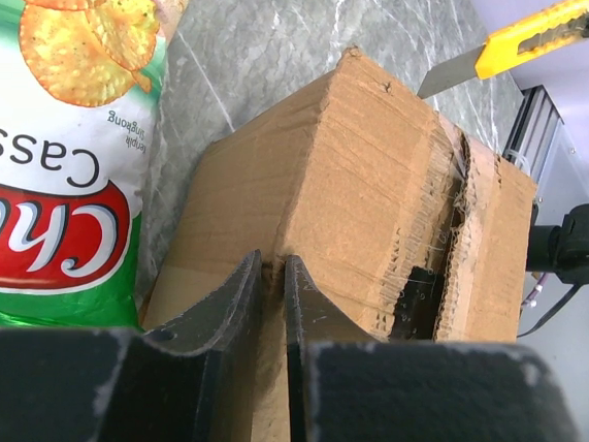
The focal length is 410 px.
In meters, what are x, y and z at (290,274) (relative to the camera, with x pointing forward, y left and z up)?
(0.119, 0.001, -0.016)

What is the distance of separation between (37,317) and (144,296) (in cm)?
9.1

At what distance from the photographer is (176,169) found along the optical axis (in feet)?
0.989

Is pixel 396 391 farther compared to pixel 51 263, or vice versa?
pixel 51 263

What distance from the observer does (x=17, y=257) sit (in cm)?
18.1

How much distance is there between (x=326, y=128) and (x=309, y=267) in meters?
0.055

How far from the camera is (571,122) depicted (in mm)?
689

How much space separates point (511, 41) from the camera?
17.3 cm

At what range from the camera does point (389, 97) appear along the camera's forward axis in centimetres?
17.7

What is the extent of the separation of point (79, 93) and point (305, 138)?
0.376ft

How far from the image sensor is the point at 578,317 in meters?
0.708

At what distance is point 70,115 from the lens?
0.188 m

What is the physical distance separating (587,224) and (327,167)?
17.46 inches

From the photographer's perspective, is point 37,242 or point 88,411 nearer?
point 88,411

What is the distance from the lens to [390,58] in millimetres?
447

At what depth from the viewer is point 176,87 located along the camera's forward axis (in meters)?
0.304

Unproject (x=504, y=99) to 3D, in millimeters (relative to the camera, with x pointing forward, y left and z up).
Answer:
(594, -312, 180)

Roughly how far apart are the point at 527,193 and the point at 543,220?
1.552 ft

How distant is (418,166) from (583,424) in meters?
0.779

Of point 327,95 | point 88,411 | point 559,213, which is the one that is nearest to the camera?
point 88,411

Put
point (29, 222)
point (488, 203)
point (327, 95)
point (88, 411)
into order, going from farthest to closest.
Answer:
point (488, 203) → point (29, 222) → point (327, 95) → point (88, 411)

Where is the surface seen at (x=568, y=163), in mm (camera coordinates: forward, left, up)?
(704, -481, 100)
